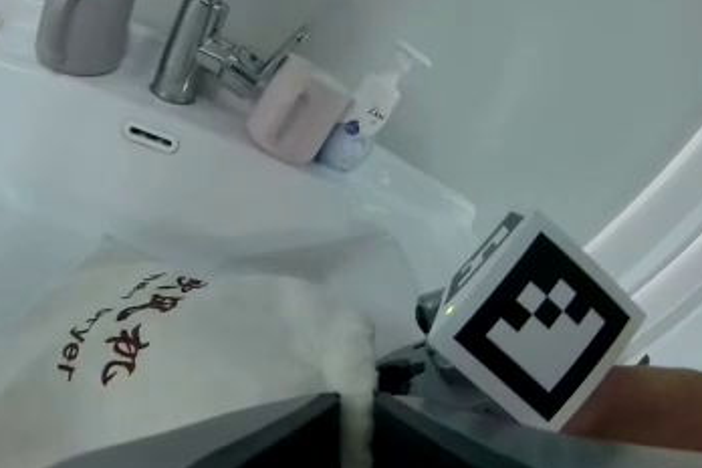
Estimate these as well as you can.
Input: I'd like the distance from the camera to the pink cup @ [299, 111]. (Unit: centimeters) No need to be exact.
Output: It's 27 centimeters away.
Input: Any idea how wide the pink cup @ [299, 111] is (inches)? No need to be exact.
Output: Around 3 inches across.
